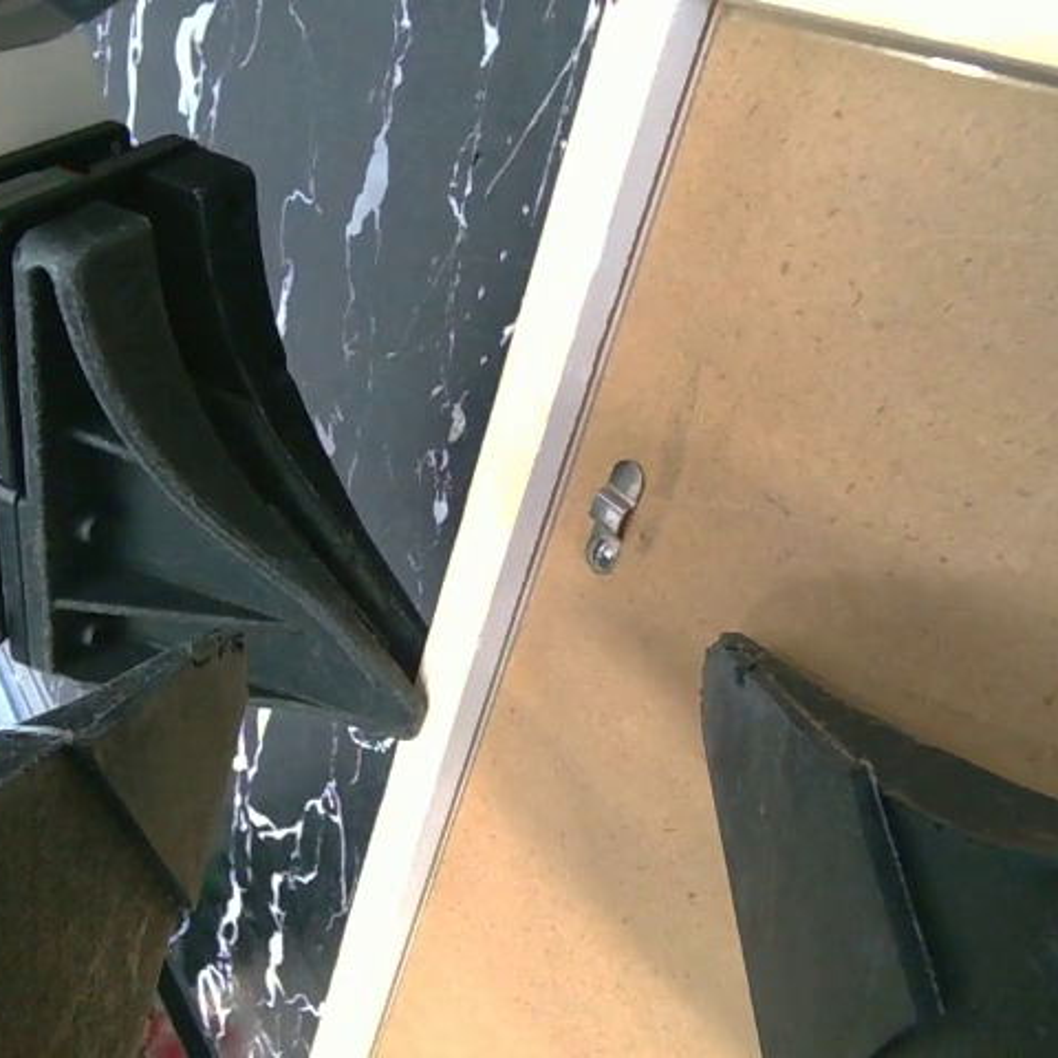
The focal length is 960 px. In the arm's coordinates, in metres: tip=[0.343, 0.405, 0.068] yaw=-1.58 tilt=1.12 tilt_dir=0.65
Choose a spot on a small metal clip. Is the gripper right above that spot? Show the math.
Small metal clip: pixel (620, 494)
Going straight down, the gripper lands at: (637, 623)
Error right in the image ≈ -0.002 m
Error up in the image ≈ 0.023 m
Image right, in the arm's axes = (cos(yaw), sin(yaw)) = (cos(-1.58), sin(-1.58)) = (-0.009, -1.000)
Image up, in the arm's axes = (-sin(yaw), cos(yaw)) = (1.000, -0.009)
Move = error right × image right + error up × image up = -0.002 × (-0.009, -1.000) + 0.023 × (1.000, -0.009) = (0.023, 0.002) m
New position = tip + move = (0.343, 0.405) + (0.023, 0.002) = (0.366, 0.407) m
Length of the move = √(0.023² + 0.002²) = 0.023 m
Lined up (within 0.02 m)? 0.023 ≥ 0.02, so no
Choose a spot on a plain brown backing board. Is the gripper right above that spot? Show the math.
Plain brown backing board: pixel (1030, 490)
Going straight down, the gripper lands at: (637, 623)
Error right in the image ≈ 0.067 m
Error up in the image ≈ 0.026 m
Image right, in the arm's axes = (cos(yaw), sin(yaw)) = (cos(-1.58), sin(-1.58)) = (-0.009, -1.000)
Image up, in the arm's axes = (-sin(yaw), cos(yaw)) = (1.000, -0.009)
Move = error right × image right + error up × image up = 0.067 × (-0.009, -1.000) + 0.026 × (1.000, -0.009) = (0.025, -0.067) m
New position = tip + move = (0.343, 0.405) + (0.025, -0.067) = (0.368, 0.338) m
Length of the move = √(0.025² + (-0.067)²) = 0.072 m
Lined up (within 0.02 m)? 0.072 ≥ 0.02, so no
